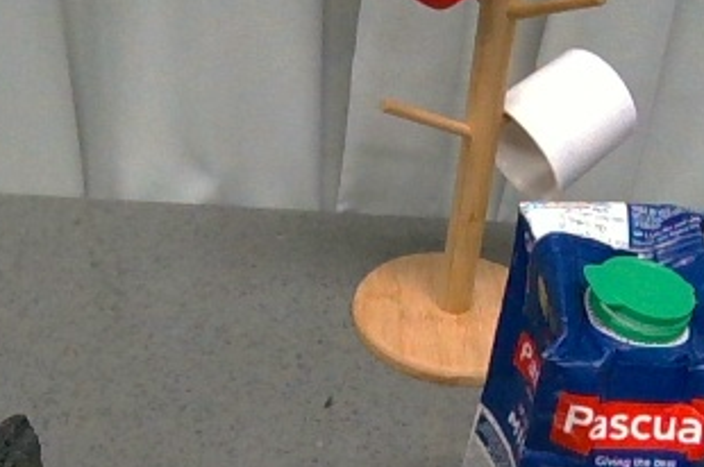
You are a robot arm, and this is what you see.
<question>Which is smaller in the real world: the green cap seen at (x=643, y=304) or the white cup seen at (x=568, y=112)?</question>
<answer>The green cap</answer>
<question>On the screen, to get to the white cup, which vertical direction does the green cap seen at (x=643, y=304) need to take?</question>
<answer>Up</answer>
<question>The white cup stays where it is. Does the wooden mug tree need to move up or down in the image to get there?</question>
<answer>Up</answer>
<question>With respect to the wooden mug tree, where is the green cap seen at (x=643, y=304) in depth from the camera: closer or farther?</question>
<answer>Closer</answer>
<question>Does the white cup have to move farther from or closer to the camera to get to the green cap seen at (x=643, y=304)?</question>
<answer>Closer</answer>
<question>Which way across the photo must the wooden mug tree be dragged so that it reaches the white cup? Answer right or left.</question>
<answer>Right</answer>
